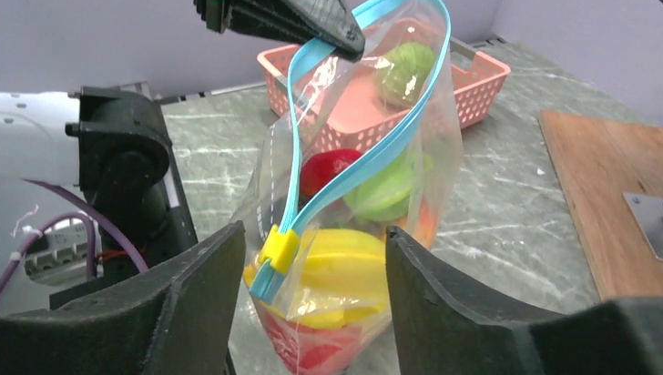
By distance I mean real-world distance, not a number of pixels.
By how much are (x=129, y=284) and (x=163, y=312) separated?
16mm

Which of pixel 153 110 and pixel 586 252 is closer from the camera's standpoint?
pixel 153 110

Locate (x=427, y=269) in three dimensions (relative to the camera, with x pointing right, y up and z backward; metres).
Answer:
(0.024, -0.021, -0.099)

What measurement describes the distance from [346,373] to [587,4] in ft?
2.363

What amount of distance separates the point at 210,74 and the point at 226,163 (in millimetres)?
230

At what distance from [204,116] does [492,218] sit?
40.9 cm

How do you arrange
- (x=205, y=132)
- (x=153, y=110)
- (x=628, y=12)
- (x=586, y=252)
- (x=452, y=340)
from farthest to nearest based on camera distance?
(x=628, y=12)
(x=205, y=132)
(x=586, y=252)
(x=153, y=110)
(x=452, y=340)

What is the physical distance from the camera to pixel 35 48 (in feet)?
1.714

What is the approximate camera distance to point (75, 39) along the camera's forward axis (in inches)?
21.08

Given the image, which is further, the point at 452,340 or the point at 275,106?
the point at 275,106

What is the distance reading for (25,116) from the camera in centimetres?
27.9

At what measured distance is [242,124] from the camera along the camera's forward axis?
1.831ft

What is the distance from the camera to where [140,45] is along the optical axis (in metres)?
0.576

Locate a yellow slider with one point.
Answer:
[280, 248]

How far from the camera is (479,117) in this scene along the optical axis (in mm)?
581

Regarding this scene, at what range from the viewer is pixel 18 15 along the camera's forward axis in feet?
1.609

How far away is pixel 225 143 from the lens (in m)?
0.525

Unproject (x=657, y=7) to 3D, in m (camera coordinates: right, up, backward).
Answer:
(0.485, 0.267, -0.582)
